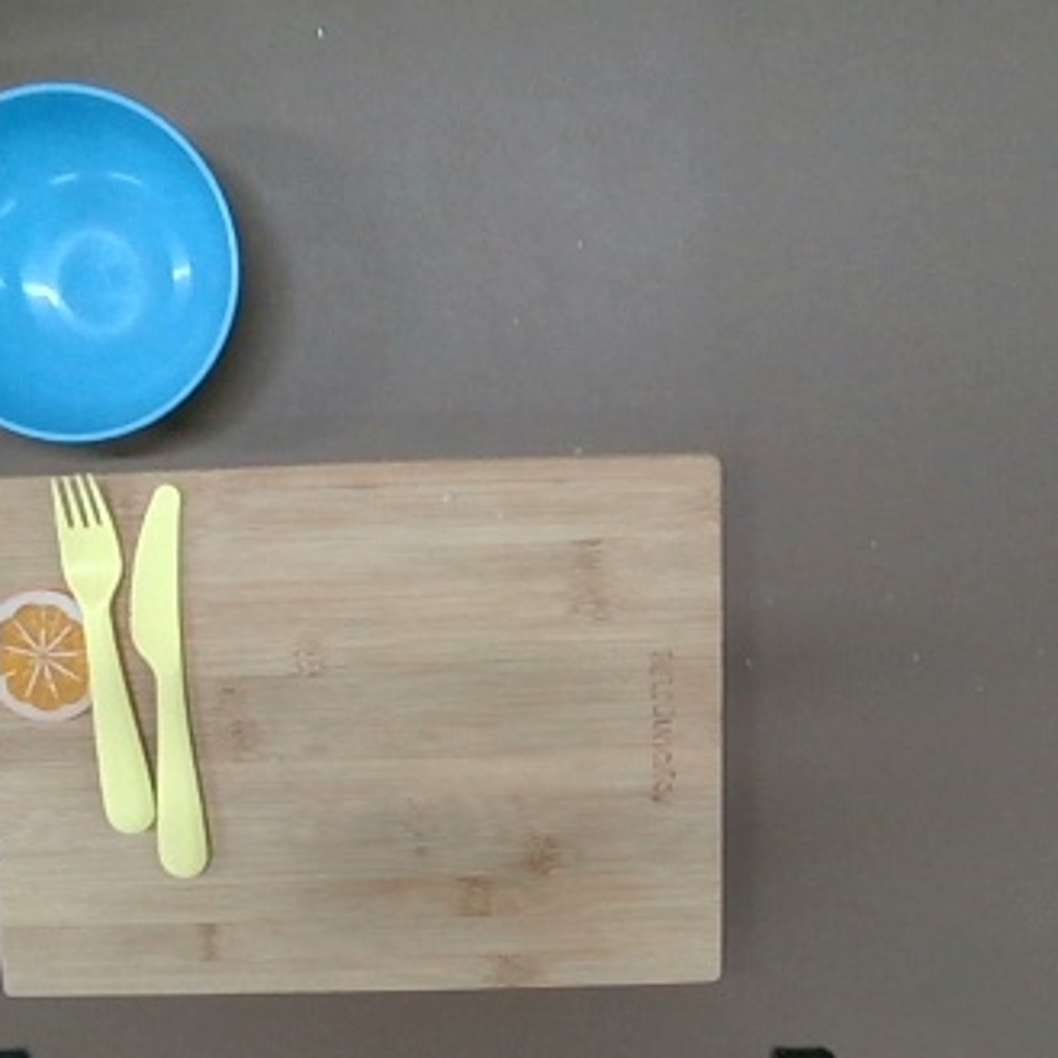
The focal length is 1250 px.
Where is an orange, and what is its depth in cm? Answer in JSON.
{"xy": [33, 641], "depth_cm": 53.8}
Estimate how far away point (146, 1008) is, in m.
0.58
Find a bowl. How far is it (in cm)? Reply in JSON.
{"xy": [62, 223], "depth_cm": 50.8}
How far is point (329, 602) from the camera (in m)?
0.54
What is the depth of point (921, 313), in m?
0.53
